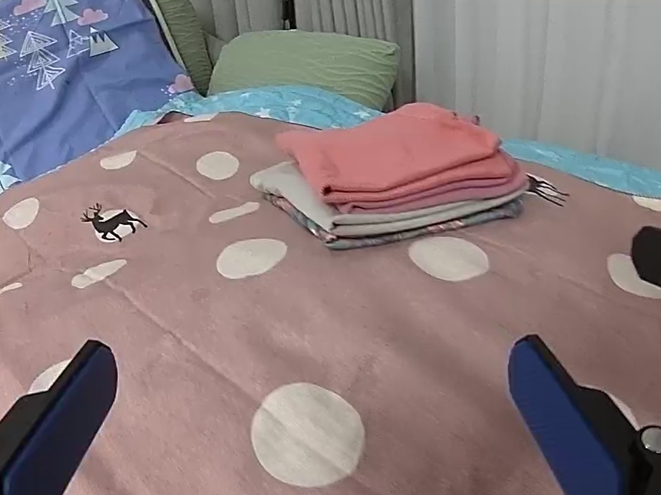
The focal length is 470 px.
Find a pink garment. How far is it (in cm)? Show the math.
Position in the image: (413, 143)
Edges: (298, 168), (496, 135)
Span in pixels = sqrt((496 - 298)**2 + (168 - 135)**2) = 201 px
Actual span ~ 20.3 cm
Distance = focal length * actual span / span in pixels = 470 * 20.3 / 201 = 47.5 cm
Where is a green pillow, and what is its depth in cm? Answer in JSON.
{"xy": [353, 67], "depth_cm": 94.2}
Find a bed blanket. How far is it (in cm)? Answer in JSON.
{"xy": [315, 486], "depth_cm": 22.9}
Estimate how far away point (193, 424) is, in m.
0.264
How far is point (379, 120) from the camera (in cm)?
54.3
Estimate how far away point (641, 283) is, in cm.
33.4
